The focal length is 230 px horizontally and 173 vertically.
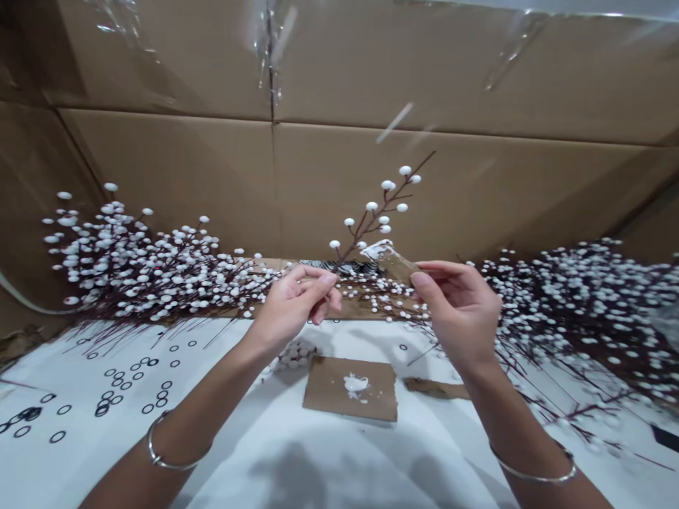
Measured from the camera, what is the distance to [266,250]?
21.06 inches

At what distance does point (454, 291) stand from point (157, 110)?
21.46 inches

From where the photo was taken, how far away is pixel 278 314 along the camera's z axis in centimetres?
19.6

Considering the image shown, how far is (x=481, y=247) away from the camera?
0.594 metres

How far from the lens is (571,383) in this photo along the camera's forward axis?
1.355 feet

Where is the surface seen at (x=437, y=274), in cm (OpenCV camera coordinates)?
(9.9, 2.8, 24.4)

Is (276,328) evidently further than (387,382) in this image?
No

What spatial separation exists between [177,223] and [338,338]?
48.3 cm

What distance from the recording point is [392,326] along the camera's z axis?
48.7 cm

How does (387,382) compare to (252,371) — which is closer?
(252,371)

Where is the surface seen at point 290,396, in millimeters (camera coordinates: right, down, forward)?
(-74, 278, 322)

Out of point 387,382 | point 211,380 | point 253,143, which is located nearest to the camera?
point 211,380

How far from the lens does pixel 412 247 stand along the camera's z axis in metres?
0.549

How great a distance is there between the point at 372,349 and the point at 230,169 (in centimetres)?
52.9

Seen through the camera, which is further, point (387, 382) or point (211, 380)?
point (387, 382)

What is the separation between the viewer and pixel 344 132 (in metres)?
0.385

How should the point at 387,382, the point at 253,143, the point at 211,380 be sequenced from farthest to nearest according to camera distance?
the point at 253,143 → the point at 387,382 → the point at 211,380

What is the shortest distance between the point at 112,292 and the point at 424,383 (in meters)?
0.601

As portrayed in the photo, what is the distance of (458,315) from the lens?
0.208 meters

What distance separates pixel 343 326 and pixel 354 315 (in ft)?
0.152

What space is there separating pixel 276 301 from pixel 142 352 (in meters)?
0.360

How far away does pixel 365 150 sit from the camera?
0.400 metres

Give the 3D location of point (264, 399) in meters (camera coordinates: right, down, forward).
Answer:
(-0.109, 0.281, 0.314)
